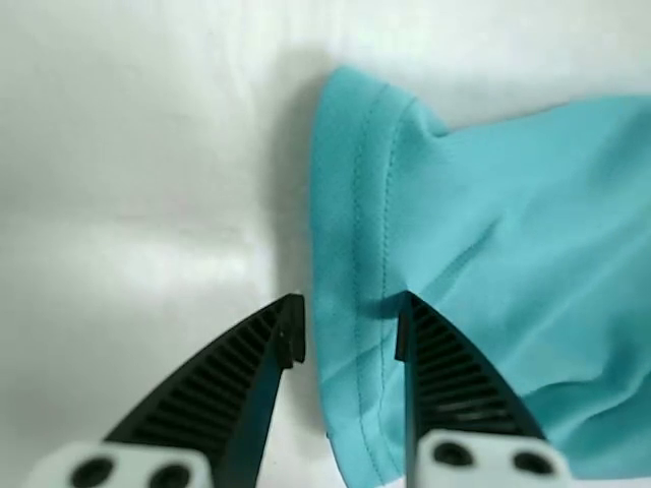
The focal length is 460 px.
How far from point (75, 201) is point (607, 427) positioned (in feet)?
0.641

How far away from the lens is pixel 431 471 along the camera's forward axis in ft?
0.232

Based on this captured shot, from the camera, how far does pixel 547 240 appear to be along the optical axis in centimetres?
13.6

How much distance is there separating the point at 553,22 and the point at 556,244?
0.200ft

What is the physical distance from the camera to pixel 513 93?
0.117 metres

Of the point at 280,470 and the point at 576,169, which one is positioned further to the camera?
the point at 280,470

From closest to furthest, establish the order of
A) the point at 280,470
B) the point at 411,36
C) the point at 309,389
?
the point at 411,36, the point at 309,389, the point at 280,470

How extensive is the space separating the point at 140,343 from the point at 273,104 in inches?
3.62

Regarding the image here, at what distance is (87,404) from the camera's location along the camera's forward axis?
167mm

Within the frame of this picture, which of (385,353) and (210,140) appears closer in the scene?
(210,140)

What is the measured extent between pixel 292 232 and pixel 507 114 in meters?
0.066

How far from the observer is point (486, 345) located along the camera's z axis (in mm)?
154

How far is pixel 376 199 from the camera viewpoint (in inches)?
4.76

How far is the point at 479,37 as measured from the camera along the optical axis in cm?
11.0

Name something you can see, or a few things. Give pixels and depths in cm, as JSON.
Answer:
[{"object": "hem", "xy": [356, 234], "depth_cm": 12.7}]

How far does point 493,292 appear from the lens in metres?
0.144

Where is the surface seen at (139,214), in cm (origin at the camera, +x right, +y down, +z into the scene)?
(-5.2, -0.9, 13.0)

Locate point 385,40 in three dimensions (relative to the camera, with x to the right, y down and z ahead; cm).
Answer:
(1.4, -4.9, 10.9)
